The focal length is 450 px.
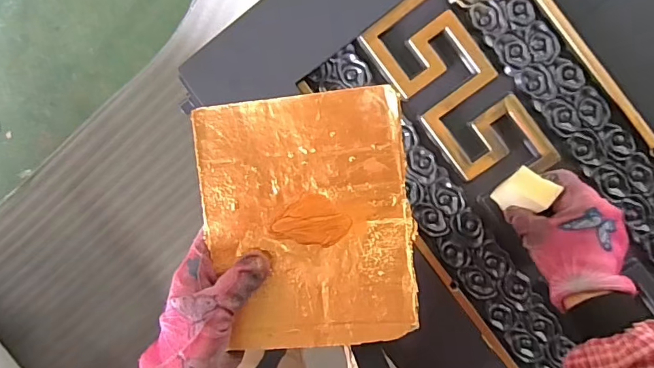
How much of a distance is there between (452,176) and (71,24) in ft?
3.726

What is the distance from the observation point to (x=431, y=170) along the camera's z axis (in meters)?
0.531

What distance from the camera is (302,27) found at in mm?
544

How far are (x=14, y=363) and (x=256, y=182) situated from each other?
118.0 cm

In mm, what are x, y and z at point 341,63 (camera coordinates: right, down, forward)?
(15, -137, 524)

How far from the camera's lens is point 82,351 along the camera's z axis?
1.199 metres

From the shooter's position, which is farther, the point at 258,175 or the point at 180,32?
the point at 180,32

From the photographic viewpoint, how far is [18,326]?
1.138 meters

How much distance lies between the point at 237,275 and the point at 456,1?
395 millimetres

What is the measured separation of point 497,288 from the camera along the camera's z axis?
1.768ft

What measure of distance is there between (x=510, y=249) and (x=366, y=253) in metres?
0.283

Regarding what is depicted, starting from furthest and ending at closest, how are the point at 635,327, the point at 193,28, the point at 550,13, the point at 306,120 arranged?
the point at 193,28
the point at 550,13
the point at 635,327
the point at 306,120

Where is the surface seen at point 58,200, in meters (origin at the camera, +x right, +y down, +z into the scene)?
(-0.751, 0.046, 1.186)

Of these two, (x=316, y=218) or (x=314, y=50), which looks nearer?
(x=316, y=218)

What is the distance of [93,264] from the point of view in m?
1.210

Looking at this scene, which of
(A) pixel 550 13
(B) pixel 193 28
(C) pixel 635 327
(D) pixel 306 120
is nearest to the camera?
(D) pixel 306 120

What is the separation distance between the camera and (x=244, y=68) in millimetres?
534

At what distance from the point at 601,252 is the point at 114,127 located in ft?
3.660

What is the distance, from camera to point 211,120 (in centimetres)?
30.3

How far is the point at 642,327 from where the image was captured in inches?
14.80

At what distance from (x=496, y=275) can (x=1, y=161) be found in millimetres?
1316

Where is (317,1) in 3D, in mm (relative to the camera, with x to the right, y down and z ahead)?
(-13, -214, 537)

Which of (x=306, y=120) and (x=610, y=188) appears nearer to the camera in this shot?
(x=306, y=120)
